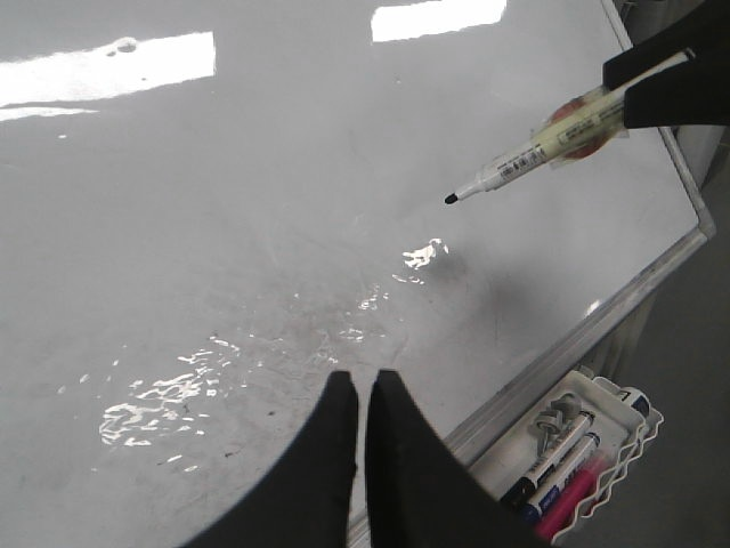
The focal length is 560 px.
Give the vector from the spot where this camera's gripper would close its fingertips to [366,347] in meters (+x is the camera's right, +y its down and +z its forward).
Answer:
(0.001, 0.019, 0.184)

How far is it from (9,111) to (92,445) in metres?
0.136

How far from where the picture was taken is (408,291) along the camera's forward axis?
328mm

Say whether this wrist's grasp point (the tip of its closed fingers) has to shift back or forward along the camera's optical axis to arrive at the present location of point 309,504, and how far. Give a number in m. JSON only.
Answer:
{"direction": "back", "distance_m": 0.048}

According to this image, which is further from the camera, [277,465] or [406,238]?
[406,238]

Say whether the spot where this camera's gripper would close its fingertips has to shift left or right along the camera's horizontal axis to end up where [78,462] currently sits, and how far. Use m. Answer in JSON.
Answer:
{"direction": "left", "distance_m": 0.107}

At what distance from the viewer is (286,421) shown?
10.38 inches

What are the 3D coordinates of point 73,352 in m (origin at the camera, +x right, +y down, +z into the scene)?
(-0.113, 0.039, 0.220)

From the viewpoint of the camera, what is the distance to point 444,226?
1.177ft

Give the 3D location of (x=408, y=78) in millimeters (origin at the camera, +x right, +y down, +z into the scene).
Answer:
(28, -114, 373)

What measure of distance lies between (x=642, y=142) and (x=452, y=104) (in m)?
0.263

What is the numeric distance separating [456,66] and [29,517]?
35.8 centimetres

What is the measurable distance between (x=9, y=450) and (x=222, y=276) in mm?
104

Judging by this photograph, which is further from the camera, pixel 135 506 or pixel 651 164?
pixel 651 164

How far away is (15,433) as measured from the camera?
202 millimetres

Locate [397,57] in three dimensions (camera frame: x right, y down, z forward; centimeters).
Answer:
(2.1, -12.7, 37.1)

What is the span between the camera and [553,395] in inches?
22.79

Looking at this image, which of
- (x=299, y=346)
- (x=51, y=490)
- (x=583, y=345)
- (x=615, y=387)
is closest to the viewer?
(x=51, y=490)

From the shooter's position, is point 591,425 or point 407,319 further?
point 591,425

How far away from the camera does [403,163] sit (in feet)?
1.149

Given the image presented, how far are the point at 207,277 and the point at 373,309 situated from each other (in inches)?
3.72

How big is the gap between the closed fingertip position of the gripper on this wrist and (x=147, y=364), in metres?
0.149

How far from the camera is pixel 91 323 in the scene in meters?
0.226

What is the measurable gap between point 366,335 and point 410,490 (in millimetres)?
231

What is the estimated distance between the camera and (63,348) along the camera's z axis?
218 millimetres

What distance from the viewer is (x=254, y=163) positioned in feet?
0.943

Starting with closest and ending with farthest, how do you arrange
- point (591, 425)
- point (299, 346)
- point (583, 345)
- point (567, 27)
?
point (299, 346) < point (583, 345) < point (567, 27) < point (591, 425)
